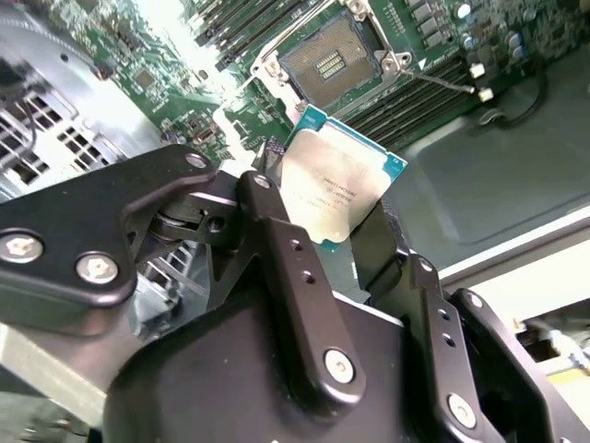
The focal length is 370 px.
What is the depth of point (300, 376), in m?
0.06
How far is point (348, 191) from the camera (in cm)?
14.6
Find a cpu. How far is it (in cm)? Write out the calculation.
Pixel: (336, 188)
Edges: (283, 155), (371, 208)
Size in pixels = sqrt((371 - 283)^2 + (208 - 155)^2) = 103 px
Real size: about 4.3 cm
Depth = focal length * real size / size in pixels = 370 * 4.3 / 103 = 15.4 cm
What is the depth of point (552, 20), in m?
0.25
